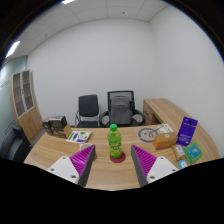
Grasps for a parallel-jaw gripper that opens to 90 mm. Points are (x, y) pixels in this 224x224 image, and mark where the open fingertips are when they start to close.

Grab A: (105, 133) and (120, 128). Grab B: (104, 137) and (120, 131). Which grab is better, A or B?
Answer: A

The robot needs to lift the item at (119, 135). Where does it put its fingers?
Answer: [[105, 130], [122, 133]]

